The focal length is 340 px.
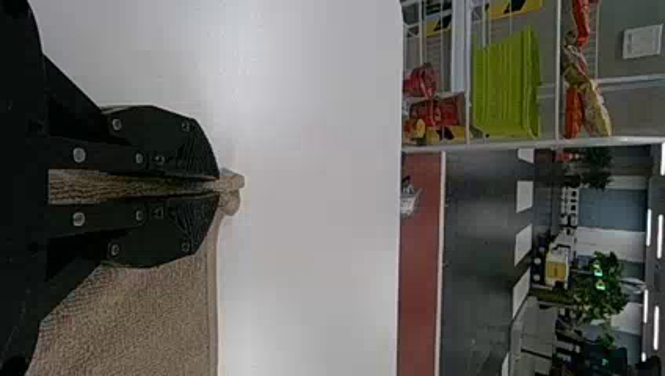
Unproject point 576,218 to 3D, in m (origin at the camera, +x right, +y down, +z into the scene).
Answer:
(8.851, 1.166, 12.219)

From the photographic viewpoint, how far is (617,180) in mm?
11479

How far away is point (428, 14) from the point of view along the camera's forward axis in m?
1.992

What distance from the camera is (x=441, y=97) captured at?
1.425 m

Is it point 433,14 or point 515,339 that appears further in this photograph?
point 515,339

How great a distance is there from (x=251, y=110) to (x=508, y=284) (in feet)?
20.745

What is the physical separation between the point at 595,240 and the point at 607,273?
4.897 metres

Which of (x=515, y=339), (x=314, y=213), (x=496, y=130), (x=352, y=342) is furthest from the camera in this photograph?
(x=515, y=339)

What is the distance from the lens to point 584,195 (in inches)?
474.00

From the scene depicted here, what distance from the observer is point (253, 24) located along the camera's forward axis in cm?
26.6

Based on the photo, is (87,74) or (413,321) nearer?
(87,74)

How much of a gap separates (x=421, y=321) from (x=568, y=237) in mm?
12094

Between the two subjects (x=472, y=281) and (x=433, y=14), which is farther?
(x=472, y=281)

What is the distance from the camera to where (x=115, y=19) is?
192mm

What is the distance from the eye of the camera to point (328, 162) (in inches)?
13.57

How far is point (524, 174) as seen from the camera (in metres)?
6.478

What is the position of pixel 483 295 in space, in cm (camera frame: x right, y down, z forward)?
(190.5, 137.4, 425.6)

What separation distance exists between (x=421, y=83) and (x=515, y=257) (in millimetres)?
5694

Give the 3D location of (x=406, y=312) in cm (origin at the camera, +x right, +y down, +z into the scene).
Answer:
(52.7, 89.5, 240.0)

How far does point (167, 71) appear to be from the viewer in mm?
217

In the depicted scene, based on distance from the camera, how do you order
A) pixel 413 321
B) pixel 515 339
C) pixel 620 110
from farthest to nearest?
1. pixel 515 339
2. pixel 413 321
3. pixel 620 110

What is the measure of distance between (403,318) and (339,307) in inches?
86.40

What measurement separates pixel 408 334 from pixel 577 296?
6795 millimetres
